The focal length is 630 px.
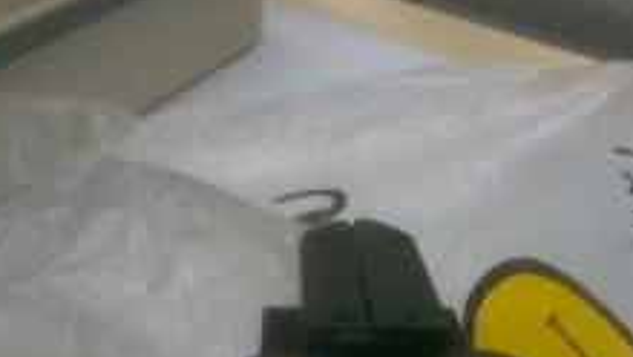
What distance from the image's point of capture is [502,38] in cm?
48.0

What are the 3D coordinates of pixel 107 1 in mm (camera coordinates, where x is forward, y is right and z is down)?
(318, -105, -88)

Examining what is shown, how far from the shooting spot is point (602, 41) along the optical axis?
1.817 meters

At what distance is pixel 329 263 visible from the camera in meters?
0.101

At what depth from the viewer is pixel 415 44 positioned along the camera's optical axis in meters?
0.466

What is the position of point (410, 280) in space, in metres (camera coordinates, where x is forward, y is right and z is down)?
(0.091, 0.014, 0.015)

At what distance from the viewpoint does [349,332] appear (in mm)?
80

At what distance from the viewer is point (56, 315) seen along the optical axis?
0.272 m

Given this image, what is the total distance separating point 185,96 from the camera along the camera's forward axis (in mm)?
401

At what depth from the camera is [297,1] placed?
50.7 centimetres

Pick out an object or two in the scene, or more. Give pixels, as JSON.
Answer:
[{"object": "bag", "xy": [490, 156]}]
